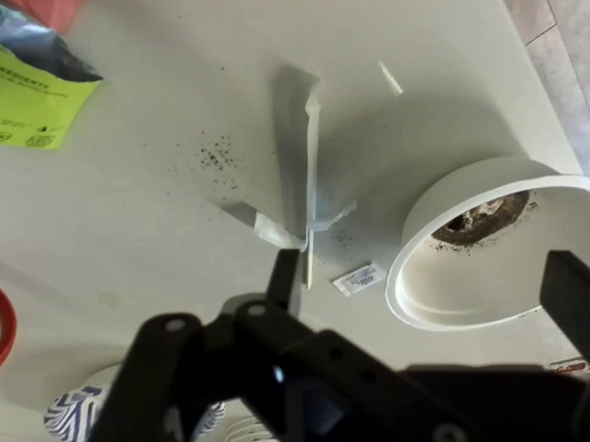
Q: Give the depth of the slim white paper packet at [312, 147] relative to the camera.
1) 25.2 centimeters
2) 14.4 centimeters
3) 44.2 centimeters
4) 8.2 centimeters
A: 1) 25.2 centimeters
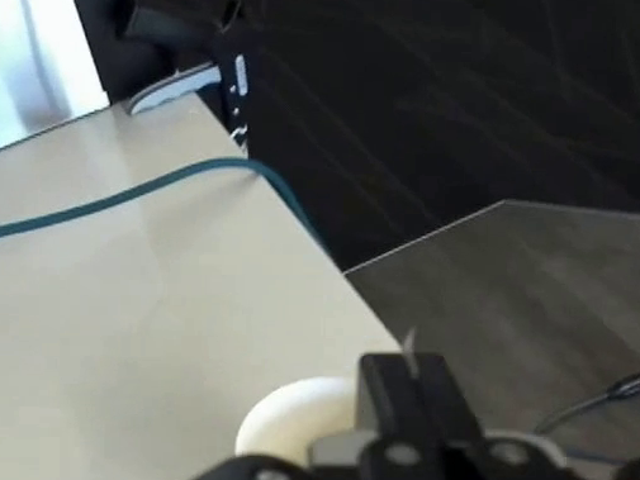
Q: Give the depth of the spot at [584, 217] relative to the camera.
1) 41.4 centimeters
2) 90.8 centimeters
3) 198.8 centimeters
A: 3) 198.8 centimeters
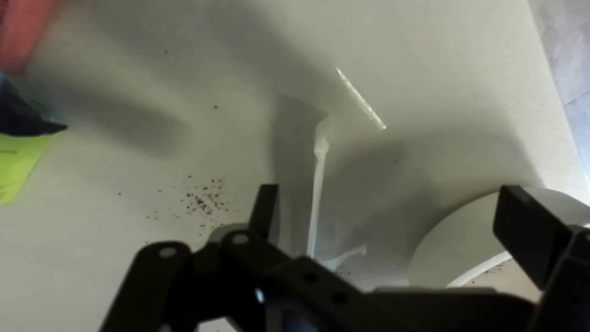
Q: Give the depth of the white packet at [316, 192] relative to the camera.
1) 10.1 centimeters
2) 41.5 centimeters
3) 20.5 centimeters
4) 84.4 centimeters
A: 3) 20.5 centimeters
